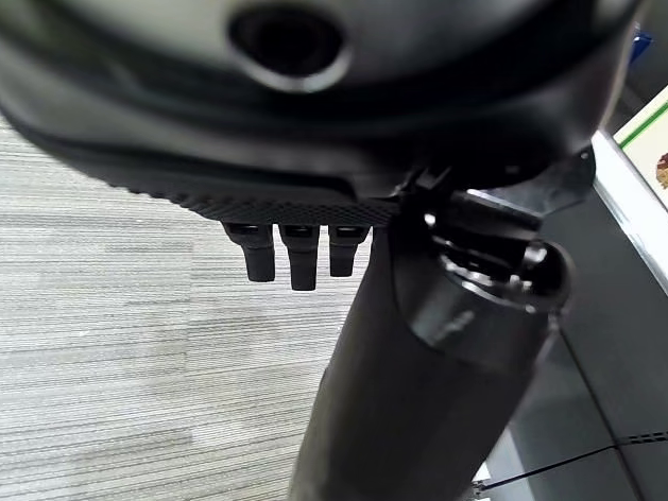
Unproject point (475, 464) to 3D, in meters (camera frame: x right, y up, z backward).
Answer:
(0.034, -0.052, -0.075)

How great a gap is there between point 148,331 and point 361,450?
607 mm

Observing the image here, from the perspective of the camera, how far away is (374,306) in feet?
0.242

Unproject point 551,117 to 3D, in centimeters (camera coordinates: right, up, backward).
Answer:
(3.5, 2.2, -5.1)

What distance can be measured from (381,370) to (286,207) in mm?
45

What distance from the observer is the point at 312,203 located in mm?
74

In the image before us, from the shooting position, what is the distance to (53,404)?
1.642 ft

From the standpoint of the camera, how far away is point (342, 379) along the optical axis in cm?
8.2

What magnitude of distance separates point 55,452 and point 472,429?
25.48 inches

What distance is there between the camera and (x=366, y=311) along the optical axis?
0.076 m

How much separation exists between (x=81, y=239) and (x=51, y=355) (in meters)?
0.216

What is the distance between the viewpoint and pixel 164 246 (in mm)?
659

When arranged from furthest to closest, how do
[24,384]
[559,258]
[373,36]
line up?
[24,384] → [559,258] → [373,36]

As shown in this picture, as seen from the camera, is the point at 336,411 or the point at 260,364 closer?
the point at 336,411

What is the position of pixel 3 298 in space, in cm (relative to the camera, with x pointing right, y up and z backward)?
(-55.5, -8.2, -56.0)

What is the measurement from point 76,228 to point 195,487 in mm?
514

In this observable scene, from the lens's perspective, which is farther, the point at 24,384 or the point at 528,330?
the point at 24,384

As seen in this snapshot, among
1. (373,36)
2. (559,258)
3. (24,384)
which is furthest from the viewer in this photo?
(24,384)

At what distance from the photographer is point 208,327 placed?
23.72 inches

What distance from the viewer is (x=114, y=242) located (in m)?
0.643

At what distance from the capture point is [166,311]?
1.973 ft

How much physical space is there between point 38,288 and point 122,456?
32.6cm
